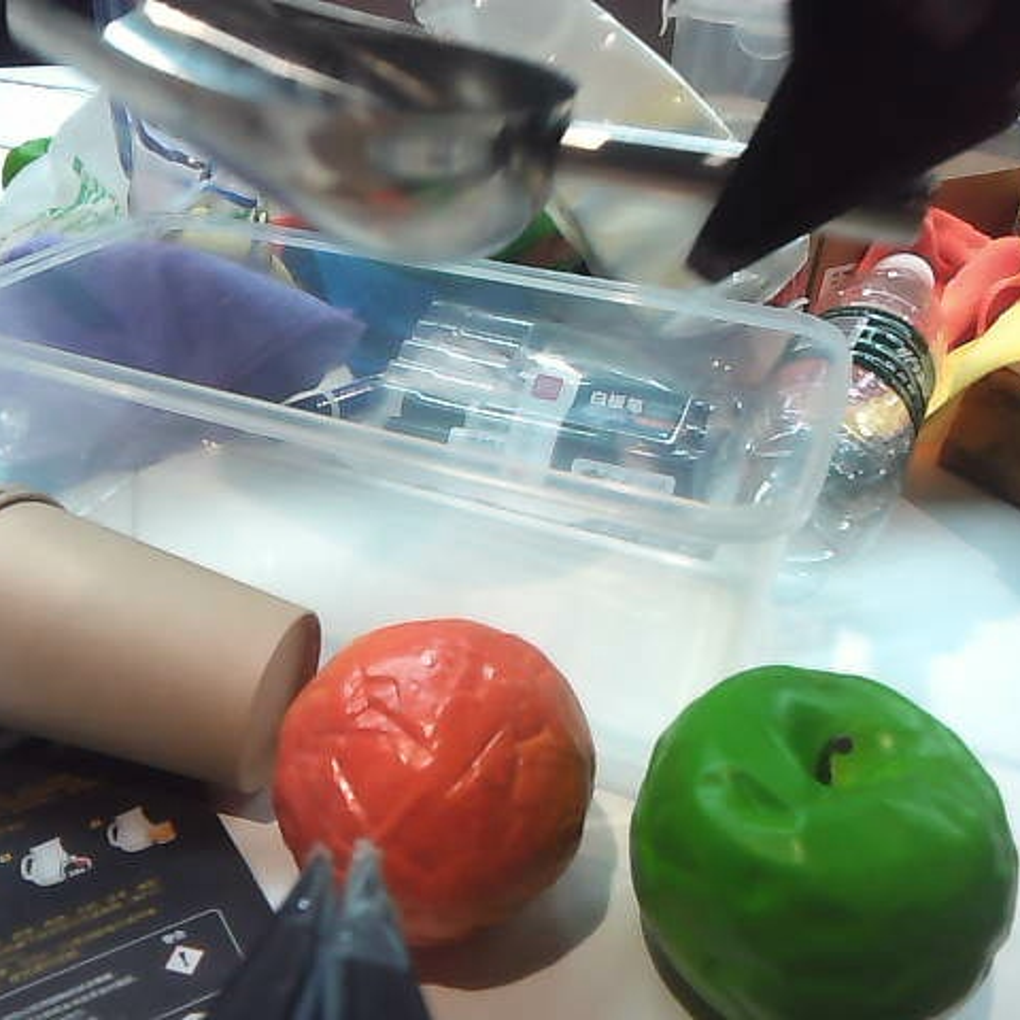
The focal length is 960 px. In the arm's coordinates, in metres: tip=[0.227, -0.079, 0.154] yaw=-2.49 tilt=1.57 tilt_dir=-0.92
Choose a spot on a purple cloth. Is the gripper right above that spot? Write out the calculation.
Purple cloth: pixel (168, 319)
Where the gripper would land: below the picture
Gap right in the picture ≈ -0.112 m
Gap up in the picture ≈ 0.345 m
Picture right, in the arm's axes = (cos(yaw), sin(yaw)) = (cos(-2.49), sin(-2.49)) = (-0.795, -0.606)
Picture up, in the arm's axes = (-sin(yaw), cos(yaw)) = (0.606, -0.795)
Move = gap right × picture right + gap up × picture up = -0.112 × (-0.795, -0.606) + 0.345 × (0.606, -0.795) = (0.298, -0.206) m
Target = tip + move = (0.227, -0.079) + (0.298, -0.206) = (0.525, -0.285) m
Length of the move = √(0.298² + (-0.206)²) = 0.362 m
Lined up (within 0.02 m)? 0.362 ≥ 0.02, so no
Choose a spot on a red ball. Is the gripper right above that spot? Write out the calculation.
Red ball: pixel (432, 768)
Where the gripper would land: below the picture
Gap right in the picture ≈ 0.008 m
Gap up in the picture ≈ 0.088 m
Picture right, in the arm's axes = (cos(yaw), sin(yaw)) = (cos(-2.49), sin(-2.49)) = (-0.795, -0.606)
Picture up, in the arm's axes = (-sin(yaw), cos(yaw)) = (0.606, -0.795)
Move = gap right × picture right + gap up × picture up = 0.008 × (-0.795, -0.606) + 0.088 × (0.606, -0.795) = (0.047, -0.075) m
Target = tip + move = (0.227, -0.079) + (0.047, -0.075) = (0.274, -0.154) m
Length of the move = √(0.047² + (-0.075)²) = 0.089 m
Lined up (within 0.02 m)? 0.089 ≥ 0.02, so no
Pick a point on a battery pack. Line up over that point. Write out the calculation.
Battery pack: pixel (570, 406)
Where the gripper would land: below the picture
Gap right in the picture ≈ 0.065 m
Gap up in the picture ≈ 0.331 m
Picture right, in the arm's axes = (cos(yaw), sin(yaw)) = (cos(-2.49), sin(-2.49)) = (-0.795, -0.606)
Picture up, in the arm's axes = (-sin(yaw), cos(yaw)) = (0.606, -0.795)
Move = gap right × picture right + gap up × picture up = 0.065 × (-0.795, -0.606) + 0.331 × (0.606, -0.795) = (0.149, -0.303) m
Target = tip + move = (0.227, -0.079) + (0.149, -0.303) = (0.376, -0.382) m
Length of the move = √(0.149² + (-0.303)²) = 0.338 m
Already lined up (within 0.02 m)? 0.338 ≥ 0.02, so no
